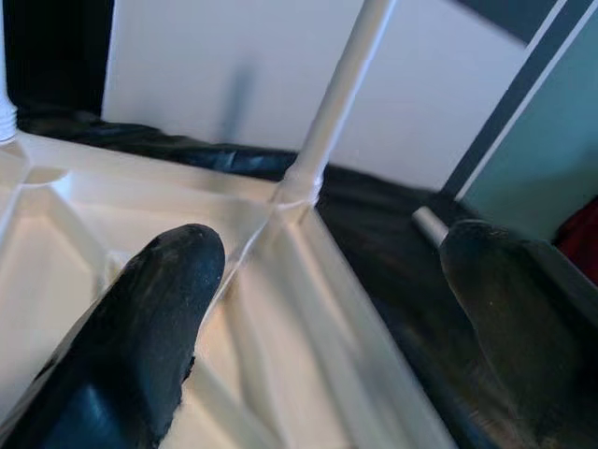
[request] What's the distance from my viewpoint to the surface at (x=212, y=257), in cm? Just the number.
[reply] 9.3
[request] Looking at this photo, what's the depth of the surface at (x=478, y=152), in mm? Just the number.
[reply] 870
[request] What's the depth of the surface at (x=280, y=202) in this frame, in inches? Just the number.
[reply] 15.1
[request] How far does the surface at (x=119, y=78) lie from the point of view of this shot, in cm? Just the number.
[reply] 49.7
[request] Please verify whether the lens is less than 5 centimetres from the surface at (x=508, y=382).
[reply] Nope.
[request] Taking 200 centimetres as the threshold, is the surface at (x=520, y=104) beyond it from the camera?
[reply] Nope.
